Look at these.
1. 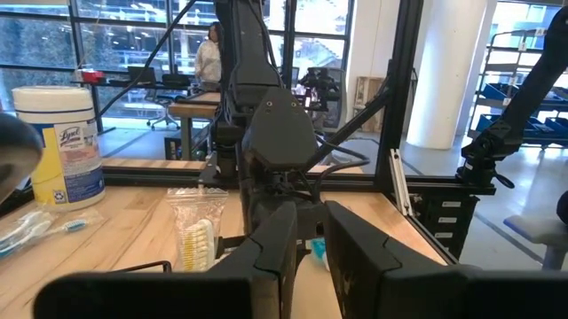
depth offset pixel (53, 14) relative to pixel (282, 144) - 3.8 meters
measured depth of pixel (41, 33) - 4.1 meters
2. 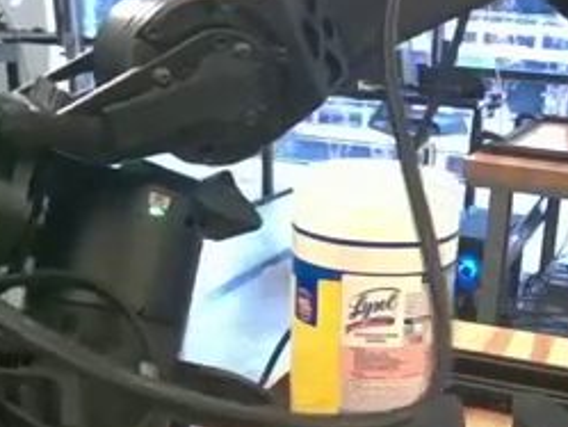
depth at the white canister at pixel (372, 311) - 0.4 meters
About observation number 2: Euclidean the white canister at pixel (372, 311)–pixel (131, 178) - 0.2 meters
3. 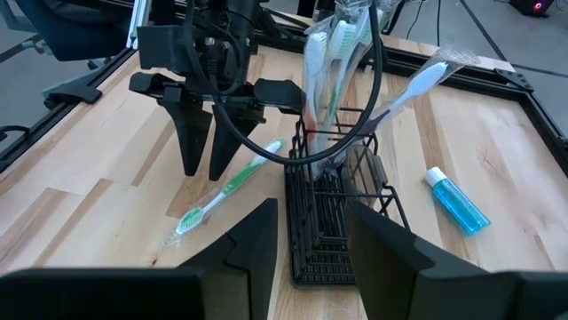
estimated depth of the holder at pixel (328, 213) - 0.3 meters
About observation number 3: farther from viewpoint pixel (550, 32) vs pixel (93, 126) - pixel (550, 32)
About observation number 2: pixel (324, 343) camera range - 0.5 meters
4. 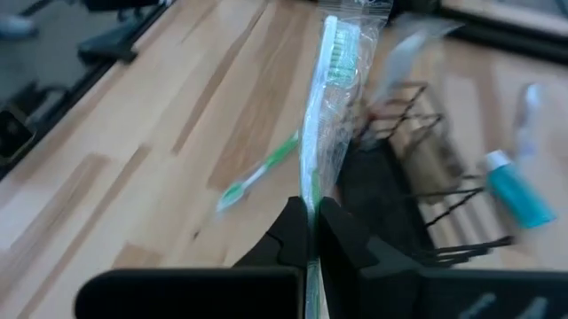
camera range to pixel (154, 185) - 0.3 meters
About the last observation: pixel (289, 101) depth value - 0.4 meters
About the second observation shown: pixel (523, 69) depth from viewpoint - 3.9 meters
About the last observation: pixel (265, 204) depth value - 0.3 meters
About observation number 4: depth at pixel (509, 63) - 0.5 meters
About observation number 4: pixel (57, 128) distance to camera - 0.3 meters
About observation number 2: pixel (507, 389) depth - 0.6 meters
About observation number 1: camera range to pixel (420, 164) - 3.7 meters
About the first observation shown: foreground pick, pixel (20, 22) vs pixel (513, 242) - pixel (513, 242)
